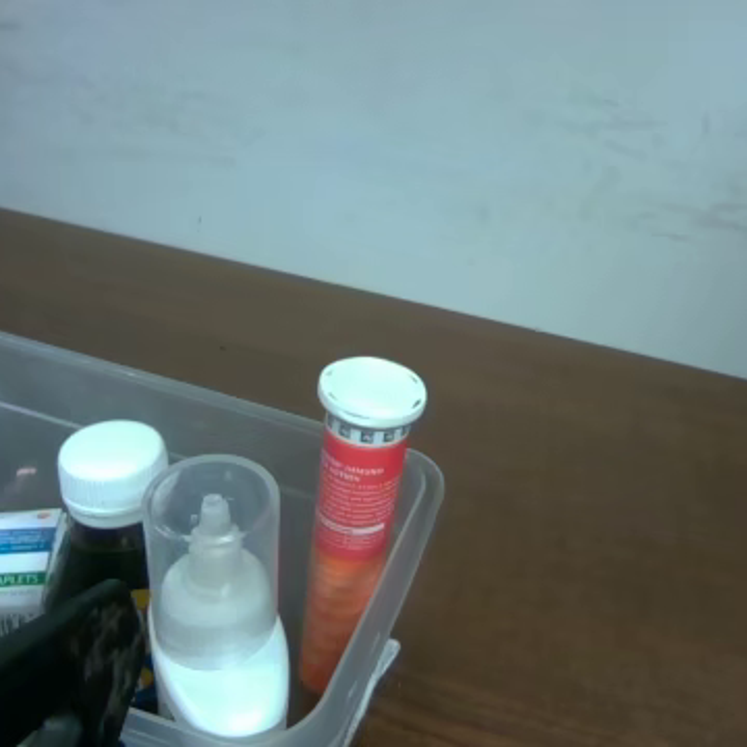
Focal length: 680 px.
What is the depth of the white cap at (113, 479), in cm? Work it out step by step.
True size ≈ 3.4 cm
Opposite edges: (113, 422), (113, 528)
Apparent size = 528 − 422 = 106 px
Depth = focal length × true size / apparent size = 680 × 3.4 / 106 = 21.8 cm
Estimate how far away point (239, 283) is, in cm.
62.4
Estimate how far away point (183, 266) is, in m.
0.635
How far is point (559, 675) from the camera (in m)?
0.304
